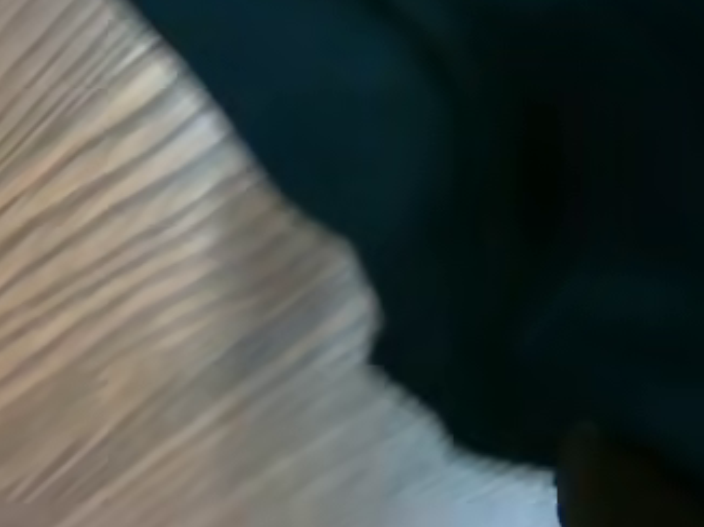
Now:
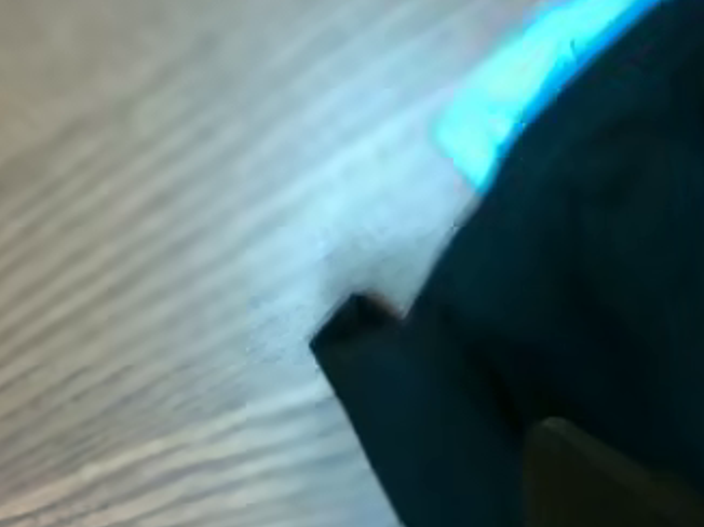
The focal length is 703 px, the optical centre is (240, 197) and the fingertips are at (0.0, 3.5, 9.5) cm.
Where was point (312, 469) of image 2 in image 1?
[166, 190]
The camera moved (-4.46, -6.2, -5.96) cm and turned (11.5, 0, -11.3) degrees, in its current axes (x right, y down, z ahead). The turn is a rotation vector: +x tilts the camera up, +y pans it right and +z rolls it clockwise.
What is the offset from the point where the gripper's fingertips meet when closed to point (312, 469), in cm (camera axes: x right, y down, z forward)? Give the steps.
In image 1: (166, 190)
Lens distortion: small
Without the rotation = (166, 190) rotated by (-11.5, 0, 11.3) degrees = (154, 317)
Shift in x = 154 - 312 = -158 px
Pixels from centre = 154 - 240 = -86 px
Depth = (focal length × move right - pixels from centre × move ahead) / shift = (703 × (-4.46) - (-86) × (-5.96)) / (-158) = (-3135.38 - 512.56) / (-158) = -3647.94 / (-158) = 23.1 cm
Right of the camera = (x - centre x) × depth / focal length = (312 - 240) × 23.1 / 703 = 2.4 cm
Down from the camera = (y - centre y) × depth / focal length = (469 - 197) × 23.1 / 703 = 8.9 cm
From the fingertips = (right, down, depth) - fingertips = (2.4, 8.9, 23.1) - (0.0, 3.5, 9.5) = (2.4, 5.4, 13.6) cm
Is that point where the fingertips would close? no
